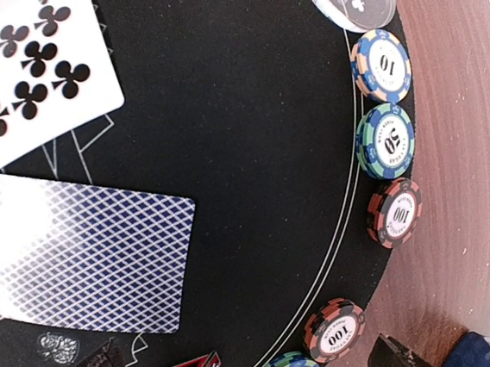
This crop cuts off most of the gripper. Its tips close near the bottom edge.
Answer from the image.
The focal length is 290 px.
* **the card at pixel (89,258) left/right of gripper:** Left
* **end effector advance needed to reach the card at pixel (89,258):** 2.4 centimeters
